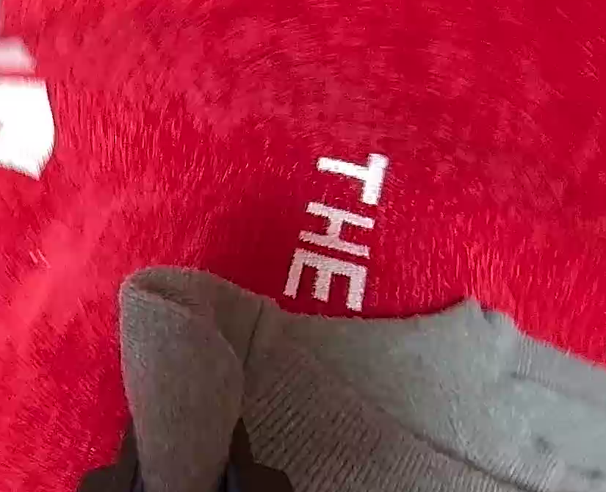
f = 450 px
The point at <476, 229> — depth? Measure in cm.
21 centimeters
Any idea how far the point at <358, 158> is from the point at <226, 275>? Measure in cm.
8 centimeters
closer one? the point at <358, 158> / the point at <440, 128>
The point at <440, 128>
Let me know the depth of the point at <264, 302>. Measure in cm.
15 centimeters
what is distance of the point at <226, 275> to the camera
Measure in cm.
18 centimeters
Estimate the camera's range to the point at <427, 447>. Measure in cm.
13 centimeters
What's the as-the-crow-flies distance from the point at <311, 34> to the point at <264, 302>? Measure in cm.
11 centimeters
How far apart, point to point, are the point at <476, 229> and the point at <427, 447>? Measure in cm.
11 centimeters
